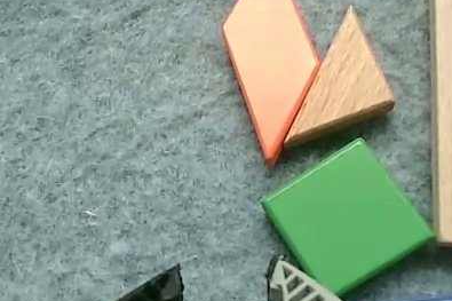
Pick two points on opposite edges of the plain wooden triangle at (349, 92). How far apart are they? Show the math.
Actual size ≈ 2.3 cm
Edge pixels: (316, 76), (387, 111)
Size in pixels = sqrt((387 - 316)^2 + (111 - 76)^2) = 79 px
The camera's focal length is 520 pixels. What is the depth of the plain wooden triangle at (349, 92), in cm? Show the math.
Depth = focal length * actual size / size in pixels = 520 * 2.3 / 79 = 15.1 cm
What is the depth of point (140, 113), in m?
0.178
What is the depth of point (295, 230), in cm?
14.8
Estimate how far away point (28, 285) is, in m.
0.173
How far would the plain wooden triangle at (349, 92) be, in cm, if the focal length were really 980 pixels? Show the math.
Depth = focal length * actual size / size in pixels = 980 * 2.3 / 79 = 28.5 cm
